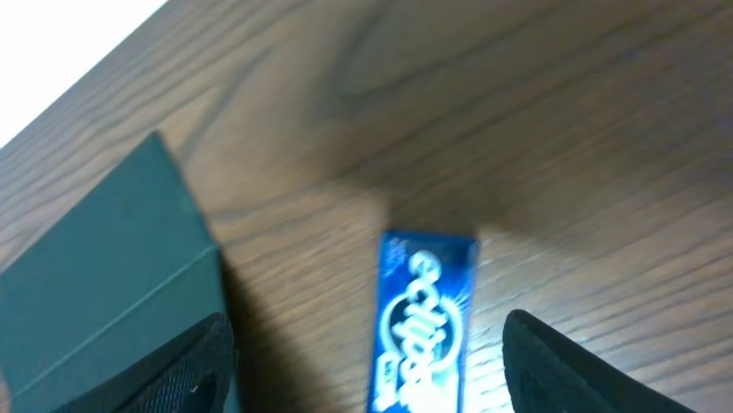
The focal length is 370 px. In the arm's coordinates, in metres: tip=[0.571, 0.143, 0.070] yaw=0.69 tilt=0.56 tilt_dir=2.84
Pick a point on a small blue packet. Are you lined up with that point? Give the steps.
Small blue packet: at (423, 321)
Where the gripper would land: (407, 298)
Gap right in the picture ≈ 0.007 m
Gap up in the picture ≈ -0.009 m
Picture right, in the arm's axes = (cos(yaw), sin(yaw)) = (cos(0.69), sin(0.69)) = (0.771, 0.637)
Picture up, in the arm's axes = (-sin(yaw), cos(yaw)) = (-0.637, 0.771)
Move = gap right × picture right + gap up × picture up = 0.007 × (0.771, 0.637) + (-0.009) × (-0.637, 0.771) = (0.011, -0.002) m
New position = tip + move = (0.571, 0.143) + (0.011, -0.002) = (0.582, 0.141) m
Distance to move = √(0.011² + (-0.002)²) = 0.011 m
Lined up (within 0.02 m)? 0.011 < 0.02, so yes
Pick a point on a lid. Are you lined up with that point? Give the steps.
Lid: at (103, 286)
Where the gripper would land: (407, 298)
Gap right in the picture ≈ -0.194 m
Gap up in the picture ≈ -0.012 m (measured parallel to the ground, though from here the point appears above the landing spot)
Picture right, in the arm's axes = (cos(yaw), sin(yaw)) = (cos(0.69), sin(0.69)) = (0.771, 0.637)
Picture up, in the arm's axes = (-sin(yaw), cos(yaw)) = (-0.637, 0.771)
Move = gap right × picture right + gap up × picture up = -0.194 × (0.771, 0.637) + (-0.012) × (-0.637, 0.771) = (-0.142, -0.133) m
New position = tip + move = (0.571, 0.143) + (-0.142, -0.133) = (0.429, 0.010) m
Distance to move = √((-0.142)² + (-0.133)²) = 0.195 m
Lined up (within 0.02 m)? 0.195 ≥ 0.02, so no
